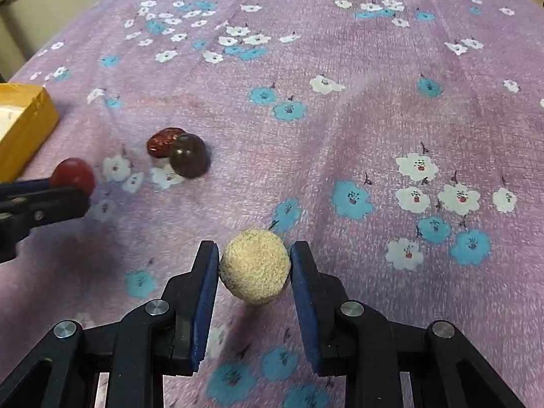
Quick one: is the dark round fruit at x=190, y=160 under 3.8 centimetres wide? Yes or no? yes
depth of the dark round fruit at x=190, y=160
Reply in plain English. Around 18.4 centimetres.
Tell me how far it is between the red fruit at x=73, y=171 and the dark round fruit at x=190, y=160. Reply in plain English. Straight line: 7.3 centimetres.
